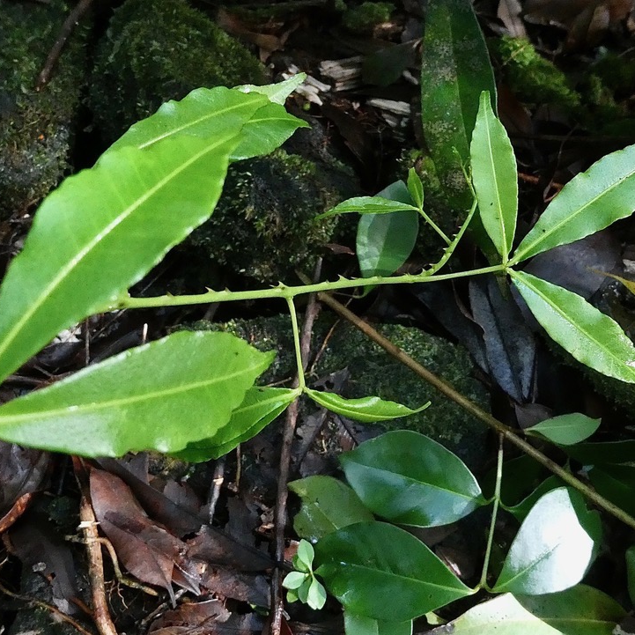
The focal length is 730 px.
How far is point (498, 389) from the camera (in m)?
0.369
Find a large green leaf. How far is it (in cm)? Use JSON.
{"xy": [136, 398], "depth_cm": 20.6}
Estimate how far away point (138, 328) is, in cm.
37.2
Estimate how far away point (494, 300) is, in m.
0.378
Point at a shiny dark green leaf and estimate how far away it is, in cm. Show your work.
Pixel: (384, 573)
Edge pixels: (315, 550), (471, 594)
Apparent size = sqrt((471 - 315)^2 + (594 - 550)^2) = 162 px
Actual size: about 6.9 cm
Depth = focal length * actual size / apparent size = 730 * 6.9 / 162 = 31.1 cm
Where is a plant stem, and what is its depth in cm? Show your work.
Pixel: (295, 290)
Edge pixels: (113, 306), (502, 269)
Apparent size = sqrt((502 - 113)^2 + (306 - 269)^2) = 391 px
Actual size: about 14.5 cm
Depth = focal length * actual size / apparent size = 730 * 14.5 / 391 = 27.1 cm
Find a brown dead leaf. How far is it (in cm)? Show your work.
Pixel: (138, 535)
Edge pixels: (89, 473), (196, 594)
Apparent size = sqrt((196 - 89)^2 + (594 - 473)^2) = 162 px
Actual size: about 7.3 cm
Depth = focal length * actual size / apparent size = 730 * 7.3 / 162 = 32.9 cm
